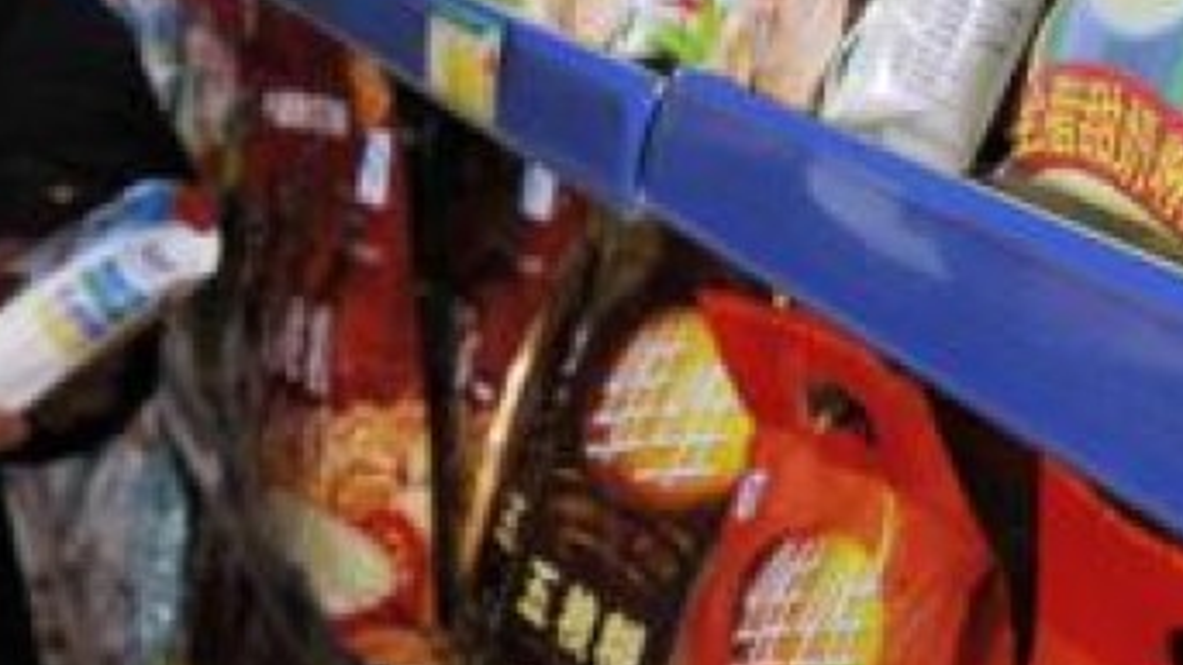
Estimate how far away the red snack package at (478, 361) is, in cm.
160.1
